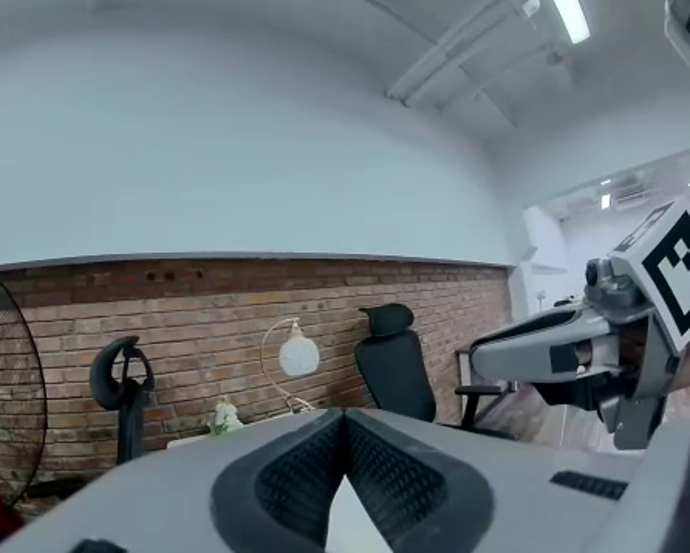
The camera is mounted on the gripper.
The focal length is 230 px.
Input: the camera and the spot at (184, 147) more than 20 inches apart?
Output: Yep.
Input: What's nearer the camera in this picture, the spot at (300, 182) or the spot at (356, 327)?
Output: The spot at (300, 182).
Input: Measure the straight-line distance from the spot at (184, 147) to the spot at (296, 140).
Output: 20 inches.
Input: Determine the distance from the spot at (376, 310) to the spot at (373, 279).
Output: 11 inches.
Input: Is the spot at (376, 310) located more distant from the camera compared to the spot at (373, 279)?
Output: Nope.
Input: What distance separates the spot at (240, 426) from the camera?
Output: 26 inches.
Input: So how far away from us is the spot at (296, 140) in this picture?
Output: 42 inches.
